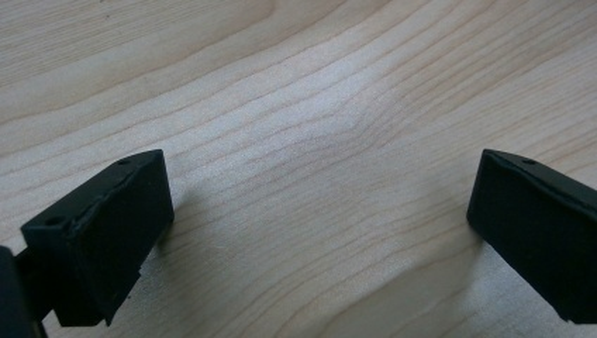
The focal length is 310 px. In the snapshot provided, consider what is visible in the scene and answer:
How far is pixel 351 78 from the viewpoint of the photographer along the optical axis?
0.388 feet

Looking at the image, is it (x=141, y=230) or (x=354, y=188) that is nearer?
(x=141, y=230)

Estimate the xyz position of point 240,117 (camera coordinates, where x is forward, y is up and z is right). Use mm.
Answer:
(111, 19, -21)

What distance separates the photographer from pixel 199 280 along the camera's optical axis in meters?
0.09

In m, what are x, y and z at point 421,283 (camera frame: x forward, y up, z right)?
(0.091, -0.034, 0.037)

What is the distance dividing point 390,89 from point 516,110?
0.05 metres

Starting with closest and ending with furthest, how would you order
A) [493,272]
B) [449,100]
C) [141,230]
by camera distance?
[141,230] → [493,272] → [449,100]

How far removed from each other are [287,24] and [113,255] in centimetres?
10.7

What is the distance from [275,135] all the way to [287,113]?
0.01 m

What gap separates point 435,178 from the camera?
10.4cm

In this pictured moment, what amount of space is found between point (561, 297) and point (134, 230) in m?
0.09

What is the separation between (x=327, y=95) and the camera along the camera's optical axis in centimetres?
11.5

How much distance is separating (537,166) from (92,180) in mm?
103

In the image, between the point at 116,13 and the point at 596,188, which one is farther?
the point at 116,13

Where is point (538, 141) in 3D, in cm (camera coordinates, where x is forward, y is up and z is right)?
(11.0, 1.0, 8.7)

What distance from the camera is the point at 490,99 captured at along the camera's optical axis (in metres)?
0.12

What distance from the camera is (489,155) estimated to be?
0.08m

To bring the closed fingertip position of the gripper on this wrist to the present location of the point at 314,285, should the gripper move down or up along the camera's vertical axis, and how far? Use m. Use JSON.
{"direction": "down", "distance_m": 0.032}

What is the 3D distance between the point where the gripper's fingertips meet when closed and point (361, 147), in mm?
16

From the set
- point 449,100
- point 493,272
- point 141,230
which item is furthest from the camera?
point 449,100

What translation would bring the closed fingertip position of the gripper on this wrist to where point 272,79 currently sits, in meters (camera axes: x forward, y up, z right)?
(0.006, 0.036, -0.020)

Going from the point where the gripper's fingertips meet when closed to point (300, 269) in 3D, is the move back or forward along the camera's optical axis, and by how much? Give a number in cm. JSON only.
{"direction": "back", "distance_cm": 1.9}

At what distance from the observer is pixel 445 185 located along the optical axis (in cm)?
10.3

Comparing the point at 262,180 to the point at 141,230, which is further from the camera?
the point at 262,180

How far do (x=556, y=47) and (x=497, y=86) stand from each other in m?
0.04

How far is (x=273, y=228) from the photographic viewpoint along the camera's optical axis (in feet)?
0.32

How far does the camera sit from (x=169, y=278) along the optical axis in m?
0.09
